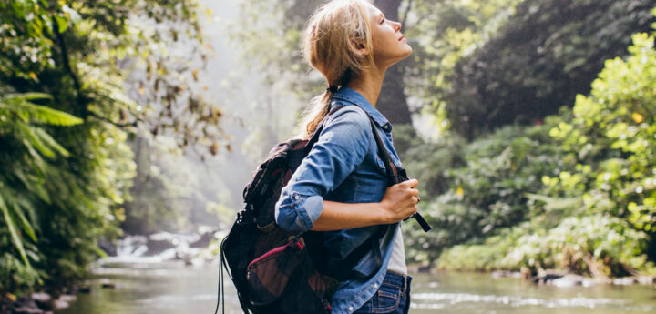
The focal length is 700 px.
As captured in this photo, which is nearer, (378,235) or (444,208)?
(378,235)

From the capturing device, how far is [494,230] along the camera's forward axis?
52.3ft

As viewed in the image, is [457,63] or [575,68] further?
[457,63]

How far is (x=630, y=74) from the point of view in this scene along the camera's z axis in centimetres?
1047

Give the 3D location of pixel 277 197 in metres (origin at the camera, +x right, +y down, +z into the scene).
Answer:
(-0.14, 0.11, 1.96)

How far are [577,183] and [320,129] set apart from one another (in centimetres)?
1253

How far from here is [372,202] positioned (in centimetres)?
200

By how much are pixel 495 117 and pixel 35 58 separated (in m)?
16.7

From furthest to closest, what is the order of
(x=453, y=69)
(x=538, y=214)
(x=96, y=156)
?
(x=453, y=69)
(x=538, y=214)
(x=96, y=156)

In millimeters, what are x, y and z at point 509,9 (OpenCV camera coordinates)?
(5927, -4830, 23352)

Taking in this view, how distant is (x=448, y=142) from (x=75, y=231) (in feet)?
42.3

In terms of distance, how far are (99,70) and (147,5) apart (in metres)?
2.35

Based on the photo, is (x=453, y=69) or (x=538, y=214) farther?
(x=453, y=69)

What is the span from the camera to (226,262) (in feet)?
6.78

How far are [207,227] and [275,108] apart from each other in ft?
58.1

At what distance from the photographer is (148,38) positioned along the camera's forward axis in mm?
9767

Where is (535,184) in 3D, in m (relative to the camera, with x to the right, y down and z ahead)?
(4.62, 0.61, 16.02)

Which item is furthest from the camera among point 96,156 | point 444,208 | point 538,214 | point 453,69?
point 453,69

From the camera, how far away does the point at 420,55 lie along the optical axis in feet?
83.3

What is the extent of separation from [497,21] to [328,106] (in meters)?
21.4

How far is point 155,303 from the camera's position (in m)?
8.92

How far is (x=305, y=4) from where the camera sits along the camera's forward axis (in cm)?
2596

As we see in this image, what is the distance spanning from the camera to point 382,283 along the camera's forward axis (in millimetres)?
1973
